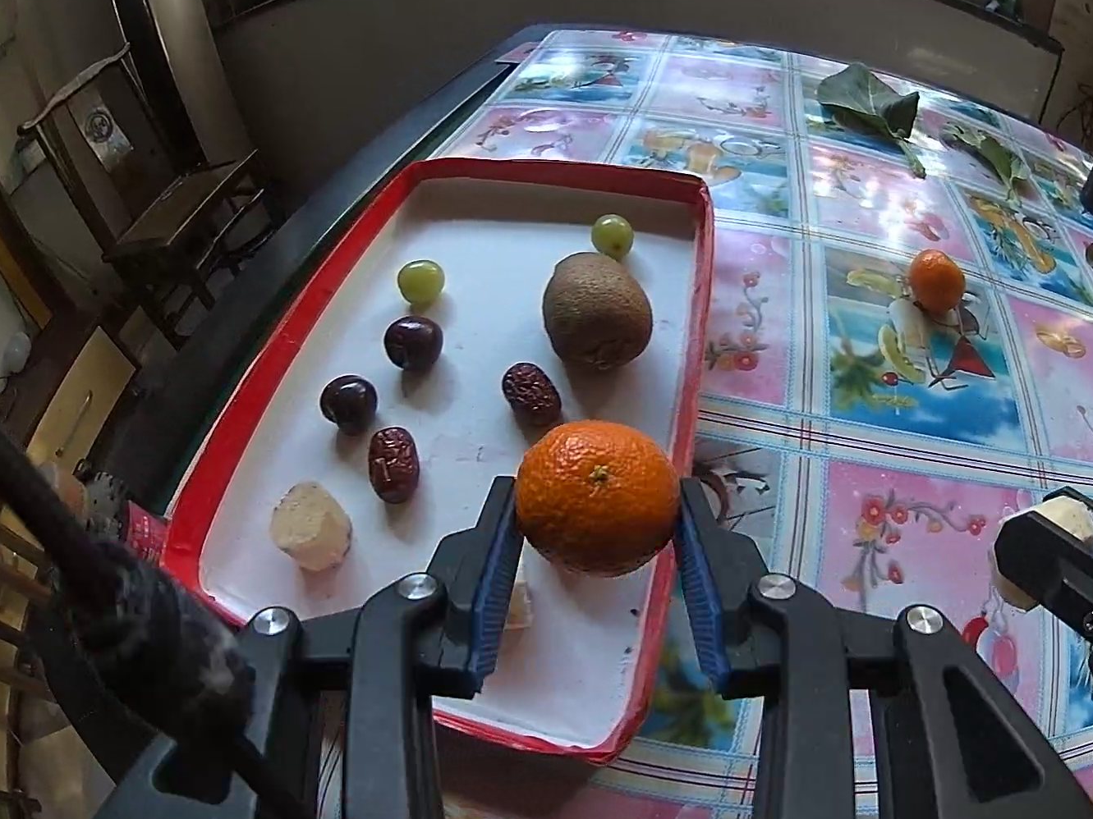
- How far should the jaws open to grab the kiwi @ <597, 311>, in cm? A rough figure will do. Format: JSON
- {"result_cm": 4}
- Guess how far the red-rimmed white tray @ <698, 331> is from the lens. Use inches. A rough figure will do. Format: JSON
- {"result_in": 8}
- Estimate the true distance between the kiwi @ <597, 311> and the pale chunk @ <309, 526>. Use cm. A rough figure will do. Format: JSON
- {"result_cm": 14}
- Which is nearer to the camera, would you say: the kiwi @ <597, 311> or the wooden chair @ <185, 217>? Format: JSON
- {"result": "kiwi"}
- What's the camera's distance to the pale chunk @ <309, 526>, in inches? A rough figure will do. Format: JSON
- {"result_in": 6}
